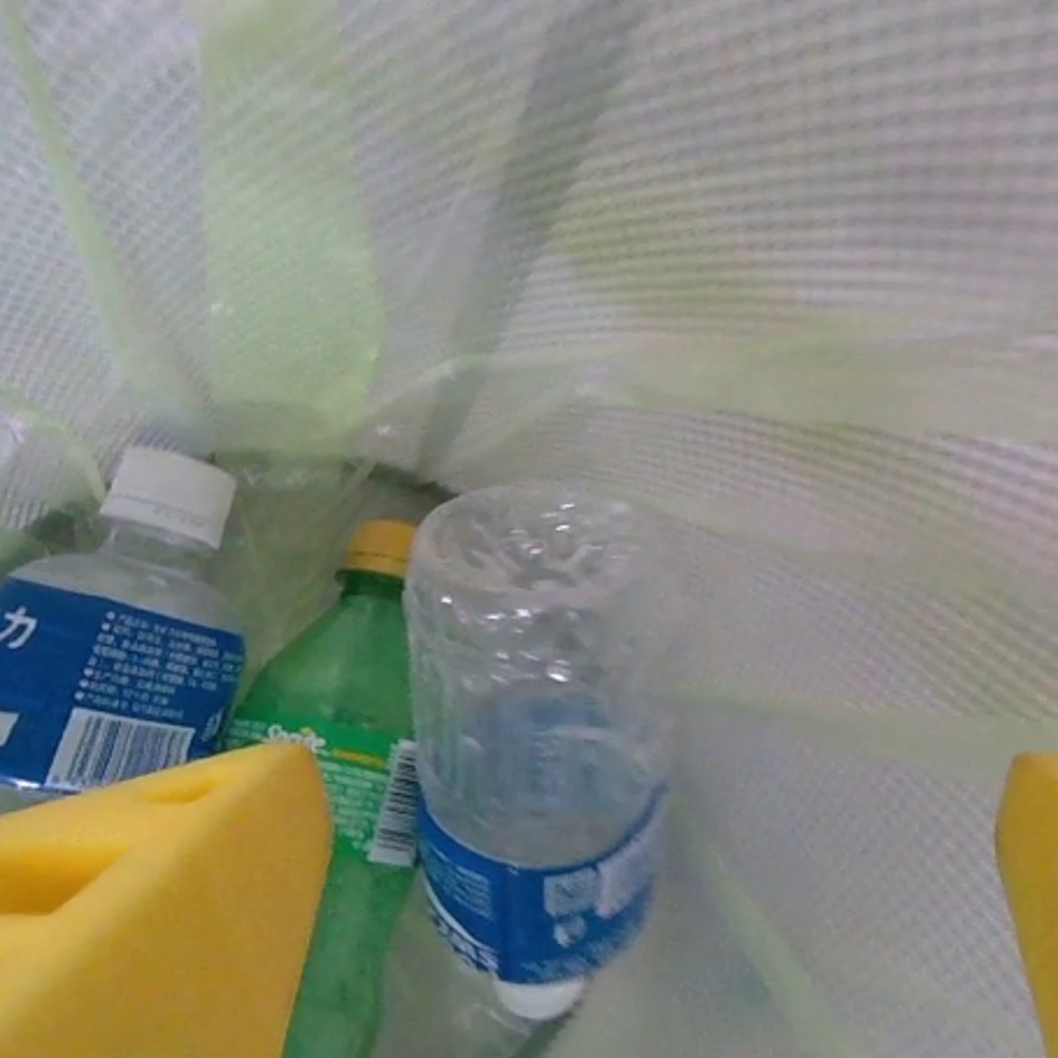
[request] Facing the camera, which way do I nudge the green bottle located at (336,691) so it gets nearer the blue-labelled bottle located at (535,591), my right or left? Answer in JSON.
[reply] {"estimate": "left"}
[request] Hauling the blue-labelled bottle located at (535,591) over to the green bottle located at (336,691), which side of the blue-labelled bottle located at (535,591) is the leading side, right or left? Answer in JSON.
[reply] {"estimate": "left"}
